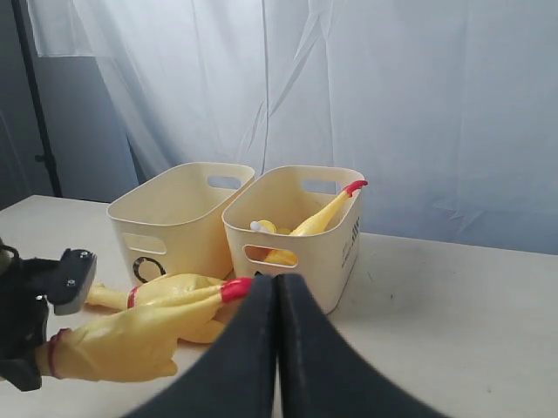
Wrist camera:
The camera sees point column 494, row 56 at a depth of 73.3 centimeters.
The camera sees point column 128, row 326 at a depth of 37.8 centimeters.
The camera sees point column 554, row 159 at a depth of 75.8 centimeters.
The camera sees point column 546, row 331 at a depth of 55.9 centimeters.
The camera sees point column 466, row 70 at a depth of 76.1 centimeters.
The camera sees point column 288, row 23 at a depth of 88.6 centimeters.
In this image, the depth of point column 247, row 243 is roughly 58.6 centimeters.
